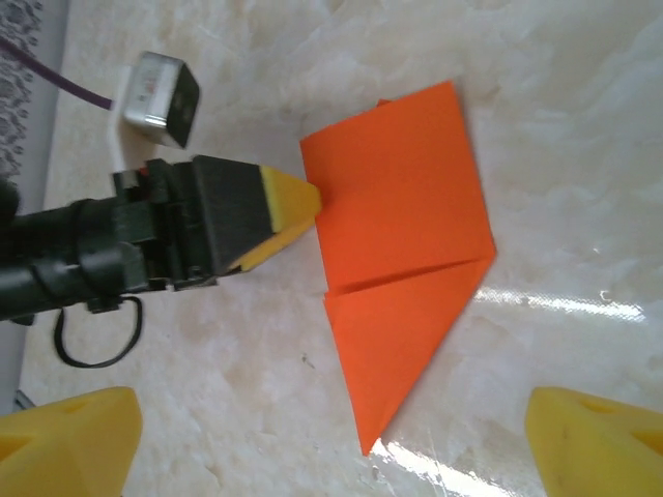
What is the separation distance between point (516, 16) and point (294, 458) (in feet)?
0.957

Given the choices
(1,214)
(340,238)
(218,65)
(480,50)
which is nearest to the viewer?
(1,214)

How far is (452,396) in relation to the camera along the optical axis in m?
0.208

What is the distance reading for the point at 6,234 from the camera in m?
0.193

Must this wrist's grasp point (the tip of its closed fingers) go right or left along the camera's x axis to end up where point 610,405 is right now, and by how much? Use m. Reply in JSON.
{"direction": "right", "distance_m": 0.053}

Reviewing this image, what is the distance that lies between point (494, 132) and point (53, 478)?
216 millimetres

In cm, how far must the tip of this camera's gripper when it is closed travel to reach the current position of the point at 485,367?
13.2

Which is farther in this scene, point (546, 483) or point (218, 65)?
point (218, 65)

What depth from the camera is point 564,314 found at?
18.0 cm

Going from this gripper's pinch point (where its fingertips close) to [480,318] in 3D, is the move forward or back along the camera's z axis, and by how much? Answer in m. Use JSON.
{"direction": "forward", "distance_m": 0.110}

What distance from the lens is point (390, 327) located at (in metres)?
0.232

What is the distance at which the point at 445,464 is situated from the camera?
207 mm

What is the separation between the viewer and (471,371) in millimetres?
203

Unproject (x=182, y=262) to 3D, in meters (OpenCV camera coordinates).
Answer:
(-0.070, 0.004, 0.190)

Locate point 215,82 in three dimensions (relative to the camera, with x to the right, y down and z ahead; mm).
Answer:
(-106, -156, 371)

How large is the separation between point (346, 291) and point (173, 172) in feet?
0.396

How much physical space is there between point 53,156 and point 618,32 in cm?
74.4

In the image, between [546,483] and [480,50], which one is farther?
[480,50]

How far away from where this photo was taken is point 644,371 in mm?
161

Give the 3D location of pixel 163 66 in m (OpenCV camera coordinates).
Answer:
(-0.087, -0.096, 0.208)

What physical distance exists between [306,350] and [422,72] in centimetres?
18.8

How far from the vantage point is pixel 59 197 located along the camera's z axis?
0.612 meters

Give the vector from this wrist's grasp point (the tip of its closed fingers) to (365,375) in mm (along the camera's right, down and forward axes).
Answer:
(19, 36, 145)

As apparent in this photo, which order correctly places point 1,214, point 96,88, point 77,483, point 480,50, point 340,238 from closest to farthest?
point 77,483 → point 1,214 → point 480,50 → point 340,238 → point 96,88

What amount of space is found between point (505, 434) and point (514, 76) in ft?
0.578

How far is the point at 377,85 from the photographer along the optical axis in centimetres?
25.6

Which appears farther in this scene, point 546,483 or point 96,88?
point 96,88
